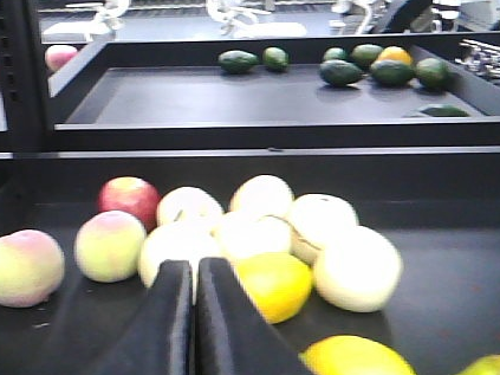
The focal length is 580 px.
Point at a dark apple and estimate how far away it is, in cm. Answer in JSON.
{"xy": [130, 194], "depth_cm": 69.2}
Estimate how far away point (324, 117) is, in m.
1.11
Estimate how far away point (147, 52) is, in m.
1.54
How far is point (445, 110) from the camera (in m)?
0.98
